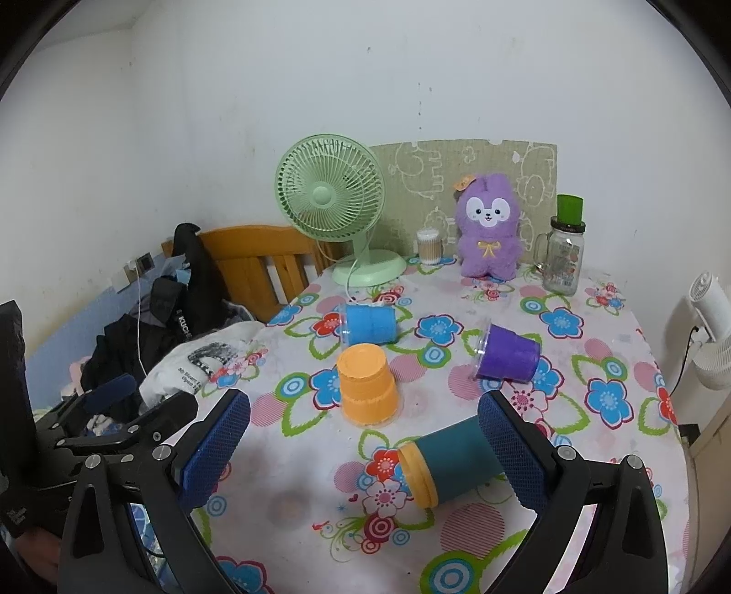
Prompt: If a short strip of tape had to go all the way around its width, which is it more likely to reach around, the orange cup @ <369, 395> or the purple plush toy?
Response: the orange cup

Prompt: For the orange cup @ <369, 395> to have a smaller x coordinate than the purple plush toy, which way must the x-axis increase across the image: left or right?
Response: right

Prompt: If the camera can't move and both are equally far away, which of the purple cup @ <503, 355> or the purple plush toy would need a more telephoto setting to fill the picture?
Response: the purple cup

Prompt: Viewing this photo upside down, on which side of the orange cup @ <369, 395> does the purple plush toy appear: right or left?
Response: left

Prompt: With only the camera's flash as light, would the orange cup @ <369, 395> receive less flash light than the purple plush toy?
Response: no

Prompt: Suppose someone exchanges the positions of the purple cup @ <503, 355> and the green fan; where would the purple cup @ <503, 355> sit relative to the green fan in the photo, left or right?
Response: left

